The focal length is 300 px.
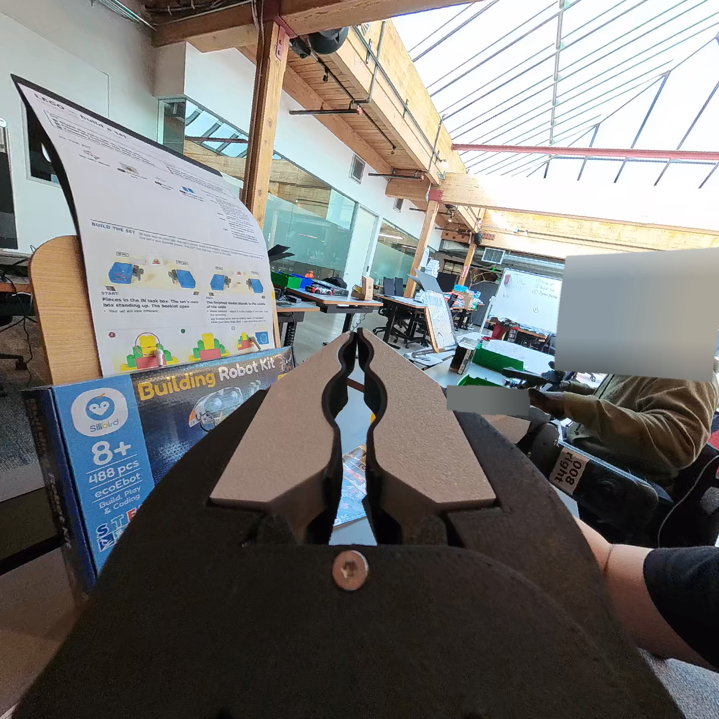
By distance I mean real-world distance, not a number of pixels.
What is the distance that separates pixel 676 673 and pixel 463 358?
144.8 cm

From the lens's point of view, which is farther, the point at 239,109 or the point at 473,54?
the point at 473,54

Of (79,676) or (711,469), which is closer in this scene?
(79,676)

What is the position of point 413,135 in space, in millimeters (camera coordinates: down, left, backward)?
(-3697, -894, -4984)

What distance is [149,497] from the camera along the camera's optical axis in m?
0.066

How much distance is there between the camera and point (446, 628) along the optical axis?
0.044 metres

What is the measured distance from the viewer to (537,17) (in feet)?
12.658

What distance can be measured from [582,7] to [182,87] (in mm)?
4894

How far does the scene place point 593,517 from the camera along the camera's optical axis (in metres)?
1.008

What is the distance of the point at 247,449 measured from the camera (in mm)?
76

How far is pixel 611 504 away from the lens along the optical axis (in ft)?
0.832

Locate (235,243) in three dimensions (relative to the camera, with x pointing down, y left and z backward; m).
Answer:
(-0.196, 0.209, -0.509)

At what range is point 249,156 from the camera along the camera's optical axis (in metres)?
2.883

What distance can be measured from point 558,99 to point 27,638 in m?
7.431

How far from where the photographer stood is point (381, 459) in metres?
0.073

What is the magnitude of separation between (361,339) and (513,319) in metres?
4.099

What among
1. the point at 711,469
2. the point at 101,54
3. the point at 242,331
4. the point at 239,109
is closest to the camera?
the point at 242,331

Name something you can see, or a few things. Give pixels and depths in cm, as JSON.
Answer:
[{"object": "instruction sheet", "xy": [155, 241], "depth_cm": 39.9}, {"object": "blue kit box", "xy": [163, 436], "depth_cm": 33.0}]
